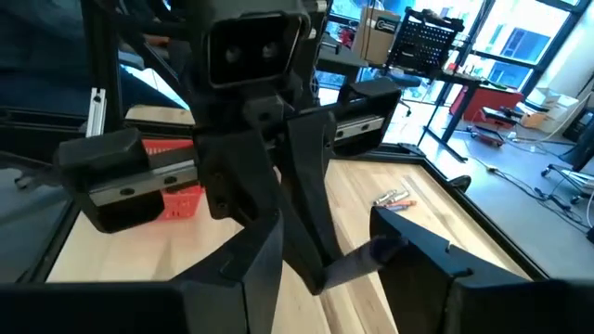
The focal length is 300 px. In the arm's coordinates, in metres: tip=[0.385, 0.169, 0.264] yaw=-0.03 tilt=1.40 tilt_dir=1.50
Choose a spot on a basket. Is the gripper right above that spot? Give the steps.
Basket: at (180, 200)
Spot straight below the gripper: (314, 270)
Gap right in the image ≈ -0.146 m
Gap up in the image ≈ 0.265 m
Image right, in the arm's axes = (cos(yaw), sin(yaw)) = (cos(-0.03), sin(-0.03)) = (1.000, -0.030)
Image up, in the arm's axes = (-sin(yaw), cos(yaw)) = (0.030, 1.000)
Move = gap right × image right + gap up × image up = -0.146 × (1.000, -0.030) + 0.265 × (0.030, 1.000) = (-0.138, 0.269) m
Target = tip + move = (0.385, 0.169) + (-0.138, 0.269) = (0.247, 0.438) m
Length of the move = √((-0.138)² + 0.269²) = 0.302 m
Lined up (within 0.02 m)? 0.302 ≥ 0.02, so no
